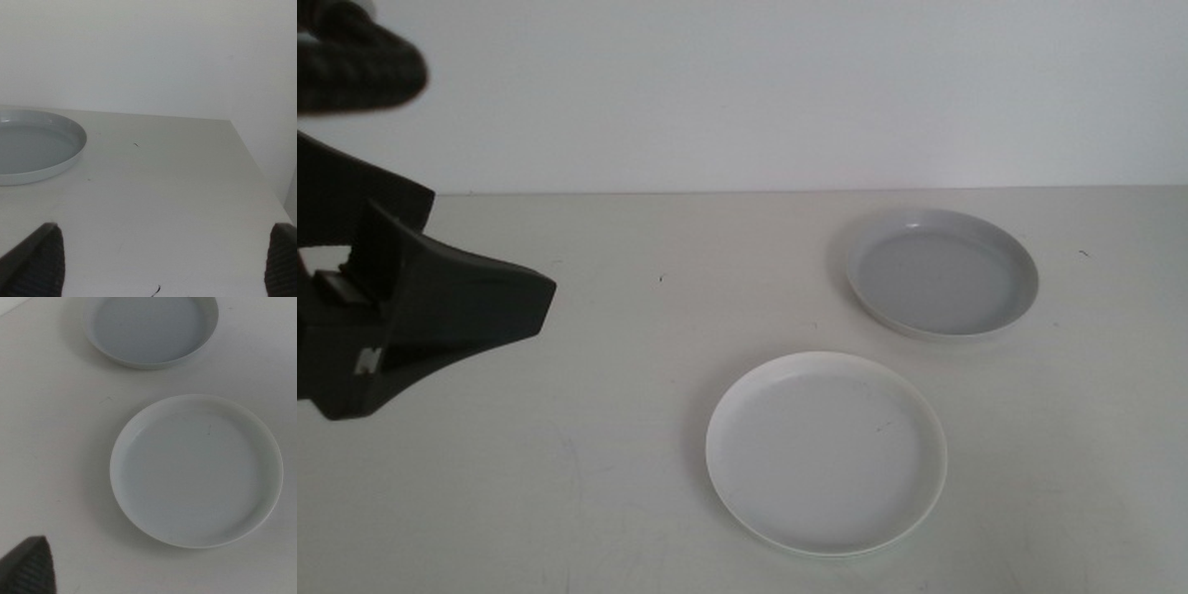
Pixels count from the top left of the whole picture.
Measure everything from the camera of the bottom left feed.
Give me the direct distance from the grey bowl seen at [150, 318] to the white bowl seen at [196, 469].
28.0 centimetres.
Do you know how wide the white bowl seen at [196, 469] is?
18.7 centimetres.
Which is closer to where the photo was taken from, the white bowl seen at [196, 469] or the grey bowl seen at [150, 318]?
The white bowl.
